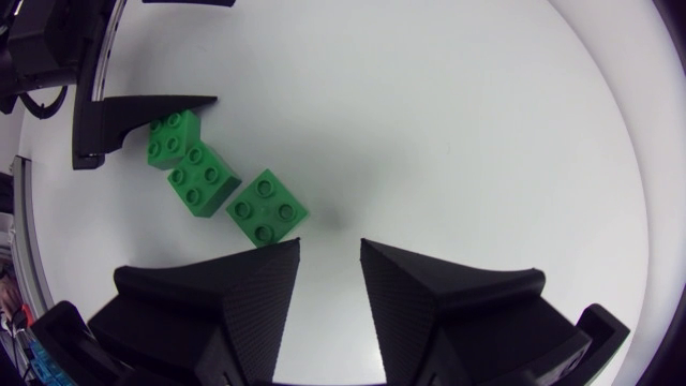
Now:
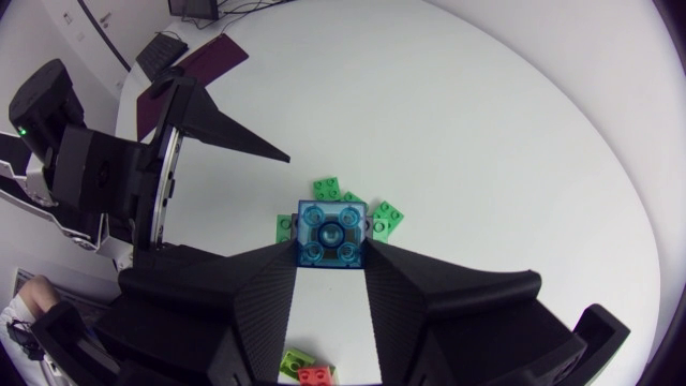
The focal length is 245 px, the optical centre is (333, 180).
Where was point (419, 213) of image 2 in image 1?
[350, 203]
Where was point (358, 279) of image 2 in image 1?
hidden
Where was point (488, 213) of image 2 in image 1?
[493, 220]
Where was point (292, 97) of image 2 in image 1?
out of view
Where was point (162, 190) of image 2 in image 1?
moved
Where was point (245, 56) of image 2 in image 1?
out of view
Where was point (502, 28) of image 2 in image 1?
out of view
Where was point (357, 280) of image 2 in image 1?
hidden
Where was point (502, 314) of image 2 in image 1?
on the gripper
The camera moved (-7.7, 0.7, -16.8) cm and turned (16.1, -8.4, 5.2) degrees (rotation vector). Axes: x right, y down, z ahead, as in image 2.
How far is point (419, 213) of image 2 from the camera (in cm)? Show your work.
In image 1: (350, 203)
Lens distortion: small
Without the rotation = (350, 203) rotated by (-16.1, 8.4, -5.2) degrees = (395, 274)
Disparity in y = 274 − 213 = 61 px
Pixels from centre = 274 − 180 = 94 px
Depth = (focal length × move down − pixels from centre × move ahead) / disparity = (245 × 0.7 − 94 × (-16.8)) / 61 = (171.5 − (-1579.2)) / 61 = 1750.7 / 61 = 28.7 cm
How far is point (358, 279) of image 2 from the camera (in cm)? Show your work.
In image 1: hidden, so can't triangulate
Depth by eye ≈ 27.1 cm
